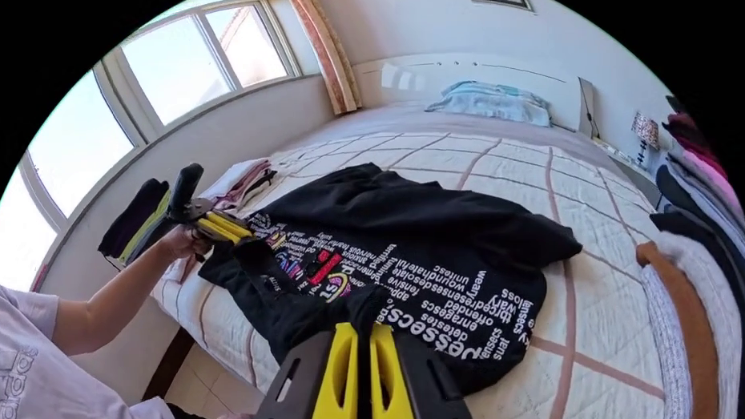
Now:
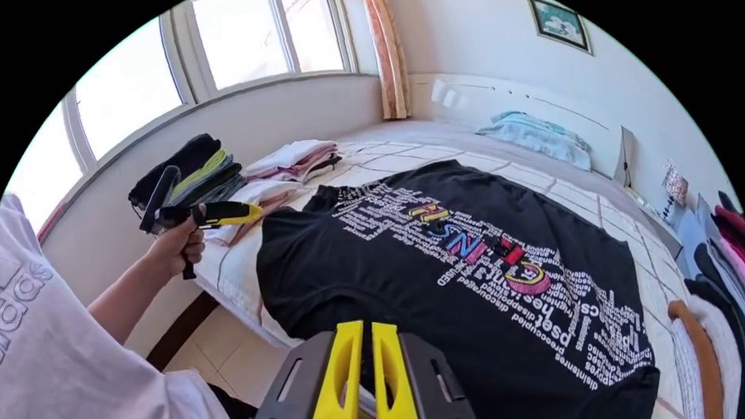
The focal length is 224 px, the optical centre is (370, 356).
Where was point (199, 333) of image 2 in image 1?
[192, 357]
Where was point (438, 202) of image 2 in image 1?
hidden
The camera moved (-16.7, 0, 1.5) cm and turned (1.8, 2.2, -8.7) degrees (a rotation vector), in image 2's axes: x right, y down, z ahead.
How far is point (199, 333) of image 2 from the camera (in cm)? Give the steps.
In image 1: (192, 357)
Lens distortion: too large to triangulate
Estimated depth ≈ 126.2 cm
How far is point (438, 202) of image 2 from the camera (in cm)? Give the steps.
In image 1: hidden, so can't triangulate
Estimated depth ≈ 39.9 cm
